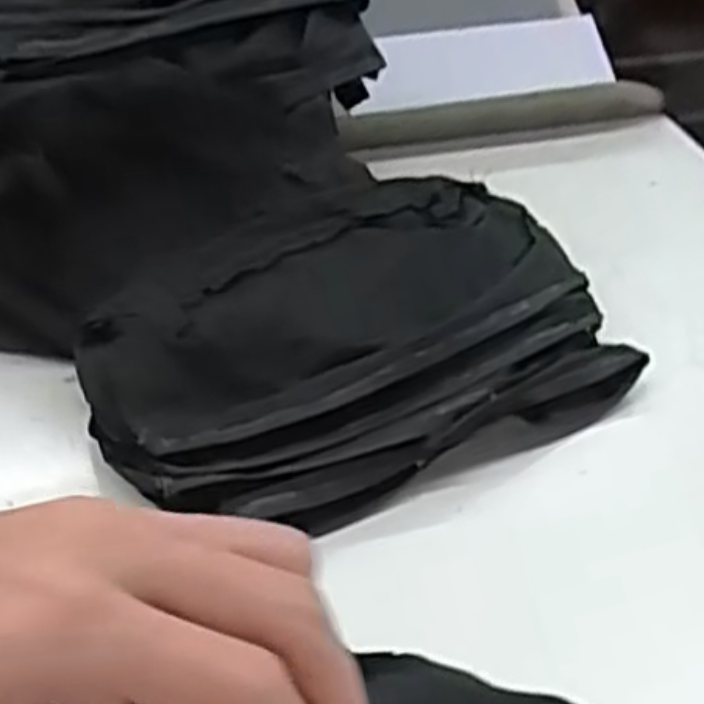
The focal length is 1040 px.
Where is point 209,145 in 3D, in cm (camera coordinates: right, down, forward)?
(-7.6, -10.8, 56.0)

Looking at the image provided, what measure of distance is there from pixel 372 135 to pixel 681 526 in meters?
0.333

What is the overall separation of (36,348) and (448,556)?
22.7cm

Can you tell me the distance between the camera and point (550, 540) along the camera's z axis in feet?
1.503

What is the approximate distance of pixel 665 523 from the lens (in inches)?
18.52

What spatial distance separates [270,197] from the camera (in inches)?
22.13

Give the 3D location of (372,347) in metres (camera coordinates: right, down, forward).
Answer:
(0.009, -0.001, 0.479)

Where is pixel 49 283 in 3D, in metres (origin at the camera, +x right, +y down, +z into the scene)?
(-0.149, -0.033, 0.510)

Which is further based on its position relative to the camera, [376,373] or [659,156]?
[659,156]

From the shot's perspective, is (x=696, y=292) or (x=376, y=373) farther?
(x=696, y=292)

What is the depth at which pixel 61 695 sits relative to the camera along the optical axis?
0.179 m

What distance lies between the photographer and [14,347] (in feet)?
1.674

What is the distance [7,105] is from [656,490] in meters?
0.353

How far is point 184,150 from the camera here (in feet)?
1.804

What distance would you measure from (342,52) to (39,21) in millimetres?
174

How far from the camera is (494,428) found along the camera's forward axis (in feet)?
1.536

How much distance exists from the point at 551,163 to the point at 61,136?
0.335 meters

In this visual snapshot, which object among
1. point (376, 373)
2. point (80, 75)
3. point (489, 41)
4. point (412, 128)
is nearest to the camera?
point (376, 373)

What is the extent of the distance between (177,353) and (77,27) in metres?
0.221

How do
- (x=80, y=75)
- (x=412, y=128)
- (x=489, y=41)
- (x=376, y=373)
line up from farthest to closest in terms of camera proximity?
(x=489, y=41) > (x=412, y=128) > (x=80, y=75) > (x=376, y=373)

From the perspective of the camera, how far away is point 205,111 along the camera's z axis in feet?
1.888

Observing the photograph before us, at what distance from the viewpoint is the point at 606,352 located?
1.687 feet
